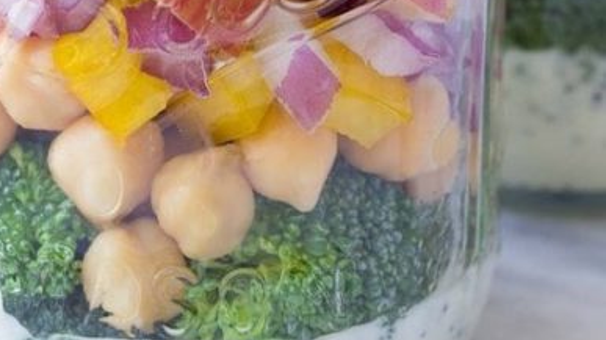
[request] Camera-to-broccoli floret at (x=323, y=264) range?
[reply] Roughly 46.5 centimeters from the viewpoint.
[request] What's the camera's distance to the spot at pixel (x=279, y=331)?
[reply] About 46.6 centimeters from the camera.
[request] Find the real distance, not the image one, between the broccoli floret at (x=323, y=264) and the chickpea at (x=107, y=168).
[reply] They're about 3.1 centimeters apart.
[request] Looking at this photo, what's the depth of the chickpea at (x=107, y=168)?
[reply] About 45.6 centimeters from the camera.
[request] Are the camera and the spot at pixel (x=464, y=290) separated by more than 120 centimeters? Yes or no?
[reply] no
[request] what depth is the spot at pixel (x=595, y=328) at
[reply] Maybe 51.7 centimeters.
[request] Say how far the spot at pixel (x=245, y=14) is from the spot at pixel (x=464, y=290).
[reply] 5.8 centimeters or so.
